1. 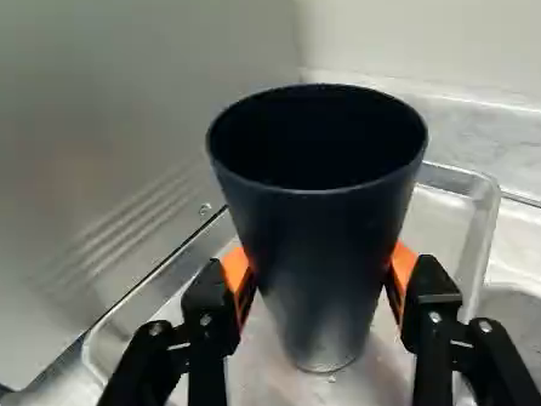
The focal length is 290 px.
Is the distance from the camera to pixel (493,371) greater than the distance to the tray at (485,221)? No
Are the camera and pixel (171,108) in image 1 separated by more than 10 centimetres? Yes
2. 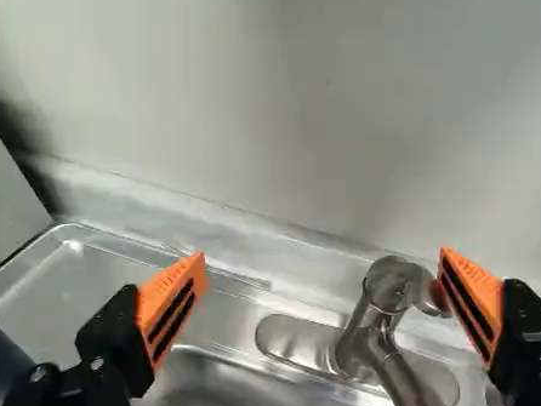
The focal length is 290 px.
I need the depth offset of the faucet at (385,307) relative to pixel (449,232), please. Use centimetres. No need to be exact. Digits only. -7
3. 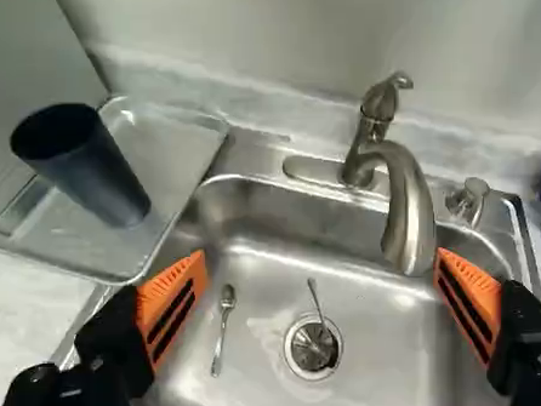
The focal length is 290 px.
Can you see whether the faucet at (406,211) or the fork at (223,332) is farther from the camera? fork
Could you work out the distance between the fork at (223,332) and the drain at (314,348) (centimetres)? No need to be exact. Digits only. 18
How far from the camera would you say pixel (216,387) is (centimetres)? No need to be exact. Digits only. 55
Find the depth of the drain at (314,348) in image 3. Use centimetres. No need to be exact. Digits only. 58
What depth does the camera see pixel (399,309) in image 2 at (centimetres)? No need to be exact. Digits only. 25
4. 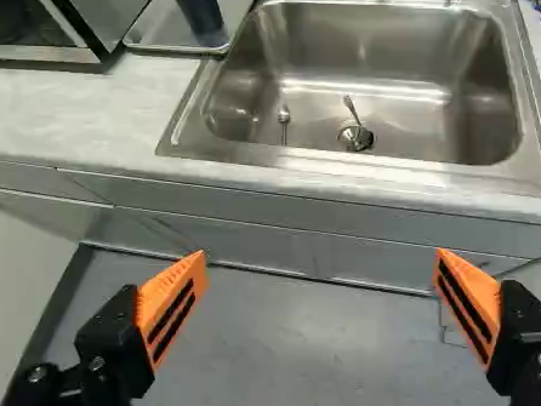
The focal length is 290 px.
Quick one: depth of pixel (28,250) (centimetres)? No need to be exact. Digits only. 125
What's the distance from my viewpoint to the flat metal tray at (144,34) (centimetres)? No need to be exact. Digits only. 67
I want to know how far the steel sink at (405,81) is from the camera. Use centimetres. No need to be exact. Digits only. 72
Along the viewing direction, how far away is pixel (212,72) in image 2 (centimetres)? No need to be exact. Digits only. 31
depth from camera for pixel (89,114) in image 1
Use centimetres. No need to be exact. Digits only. 19
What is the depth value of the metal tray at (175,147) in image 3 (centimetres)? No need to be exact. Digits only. 57
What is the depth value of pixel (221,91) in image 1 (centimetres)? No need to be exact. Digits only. 26
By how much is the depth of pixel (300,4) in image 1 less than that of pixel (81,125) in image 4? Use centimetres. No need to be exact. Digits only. 23
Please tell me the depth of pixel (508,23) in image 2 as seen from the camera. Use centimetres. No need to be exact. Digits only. 18
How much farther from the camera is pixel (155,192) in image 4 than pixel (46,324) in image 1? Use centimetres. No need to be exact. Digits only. 36
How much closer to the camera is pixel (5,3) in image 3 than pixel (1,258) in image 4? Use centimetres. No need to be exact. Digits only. 78
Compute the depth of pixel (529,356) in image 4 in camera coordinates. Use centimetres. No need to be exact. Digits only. 10
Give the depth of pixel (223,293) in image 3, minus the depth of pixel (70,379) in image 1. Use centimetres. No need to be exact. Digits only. 38
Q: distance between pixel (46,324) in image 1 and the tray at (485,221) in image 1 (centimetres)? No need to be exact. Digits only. 34
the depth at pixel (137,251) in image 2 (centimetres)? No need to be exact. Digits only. 49
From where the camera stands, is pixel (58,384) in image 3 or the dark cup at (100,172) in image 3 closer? pixel (58,384) in image 3
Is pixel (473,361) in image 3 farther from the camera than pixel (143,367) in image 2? Yes
